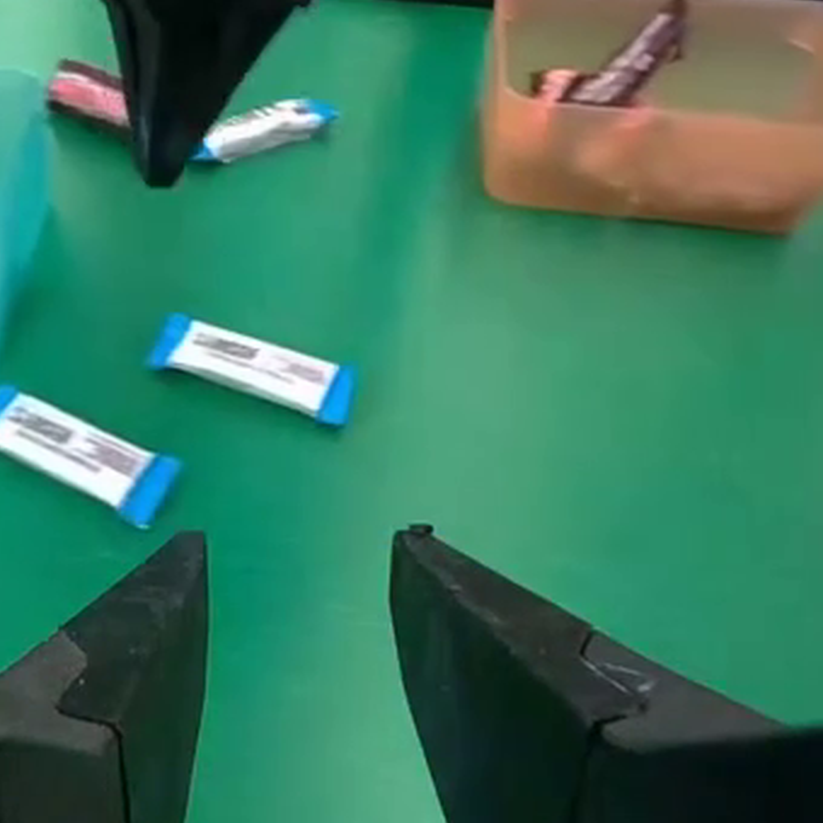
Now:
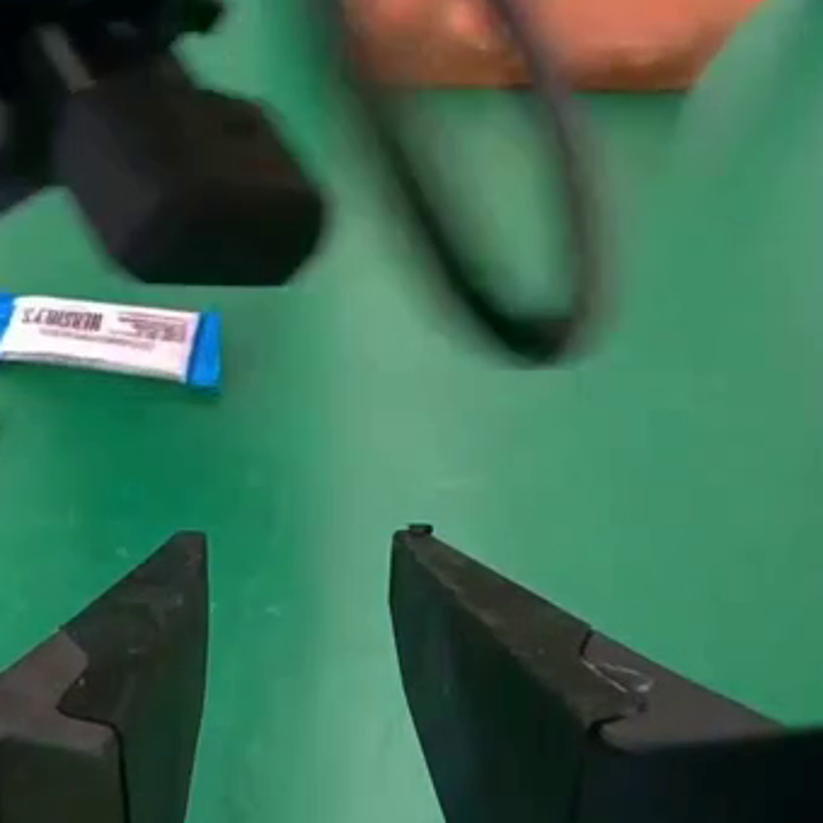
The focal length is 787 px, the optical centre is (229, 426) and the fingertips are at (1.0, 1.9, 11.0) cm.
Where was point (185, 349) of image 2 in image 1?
[321, 390]
